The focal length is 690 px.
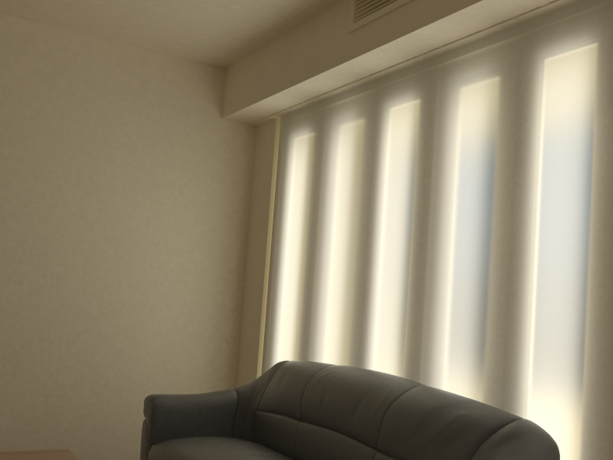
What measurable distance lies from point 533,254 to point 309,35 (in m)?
2.10

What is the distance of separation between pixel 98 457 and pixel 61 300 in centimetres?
113

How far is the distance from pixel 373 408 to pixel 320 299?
1321 mm

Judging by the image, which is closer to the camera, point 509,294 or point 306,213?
point 509,294

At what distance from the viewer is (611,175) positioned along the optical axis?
2.69 m

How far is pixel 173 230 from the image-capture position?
5.15 metres

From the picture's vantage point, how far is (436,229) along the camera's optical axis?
139 inches

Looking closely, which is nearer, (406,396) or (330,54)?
(406,396)

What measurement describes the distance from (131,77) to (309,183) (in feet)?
5.15

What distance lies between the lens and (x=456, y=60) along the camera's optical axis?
3531mm

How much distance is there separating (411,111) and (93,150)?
7.70 feet

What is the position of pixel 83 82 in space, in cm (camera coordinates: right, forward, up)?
(-157, 486, 104)

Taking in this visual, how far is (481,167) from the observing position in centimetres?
329

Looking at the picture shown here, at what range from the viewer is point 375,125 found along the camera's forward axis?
4.09 metres

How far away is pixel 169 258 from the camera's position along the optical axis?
512cm

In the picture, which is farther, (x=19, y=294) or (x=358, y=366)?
(x=19, y=294)

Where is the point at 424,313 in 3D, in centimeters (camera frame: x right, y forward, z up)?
(60, 352, -42)

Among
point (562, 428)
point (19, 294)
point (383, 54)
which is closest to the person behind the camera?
point (562, 428)

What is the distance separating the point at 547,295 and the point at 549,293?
0.01 m

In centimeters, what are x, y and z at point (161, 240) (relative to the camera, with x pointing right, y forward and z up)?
(-107, 510, -8)

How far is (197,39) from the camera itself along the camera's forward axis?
15.9 ft

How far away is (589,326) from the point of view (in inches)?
106

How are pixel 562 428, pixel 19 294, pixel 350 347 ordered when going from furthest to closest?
pixel 19 294 > pixel 350 347 > pixel 562 428
